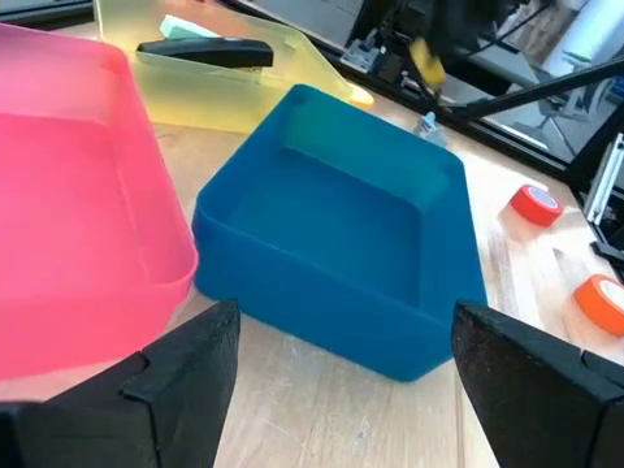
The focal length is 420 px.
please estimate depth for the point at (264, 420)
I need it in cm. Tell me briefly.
The z-distance from the camera to the point at (264, 420) is 22.6 centimeters.
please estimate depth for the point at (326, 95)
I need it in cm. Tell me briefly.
The z-distance from the camera to the point at (326, 95) is 42.6 centimeters.
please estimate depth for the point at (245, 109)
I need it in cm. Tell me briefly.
The z-distance from the camera to the point at (245, 109) is 42.4 centimeters.
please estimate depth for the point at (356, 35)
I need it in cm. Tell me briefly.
The z-distance from the camera to the point at (356, 35) is 84.5 centimeters.
